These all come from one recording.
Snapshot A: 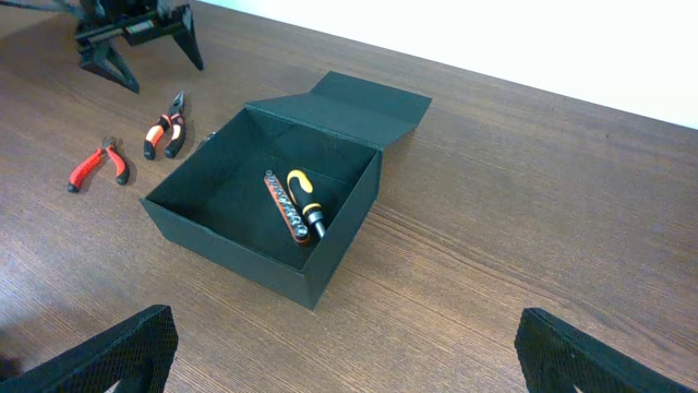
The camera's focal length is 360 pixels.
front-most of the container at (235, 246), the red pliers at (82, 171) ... the container
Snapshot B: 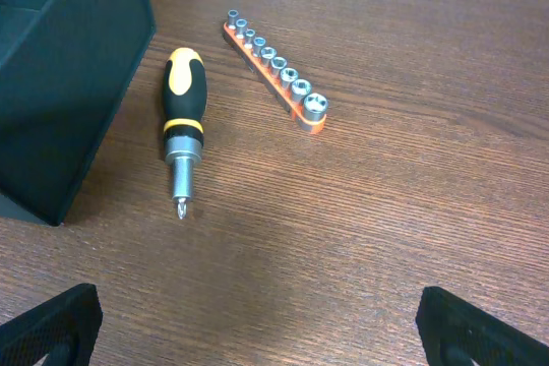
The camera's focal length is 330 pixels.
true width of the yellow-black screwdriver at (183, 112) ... 2.4 centimetres
